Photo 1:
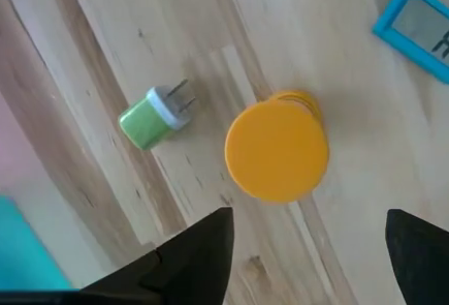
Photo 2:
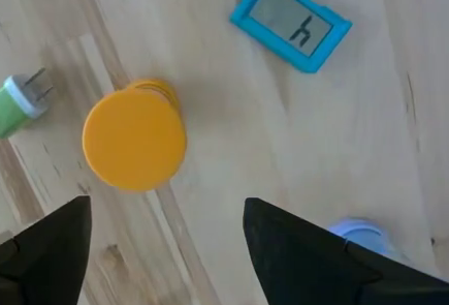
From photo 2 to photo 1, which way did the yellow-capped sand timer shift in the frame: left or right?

right

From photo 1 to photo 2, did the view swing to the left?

no

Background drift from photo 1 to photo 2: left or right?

left

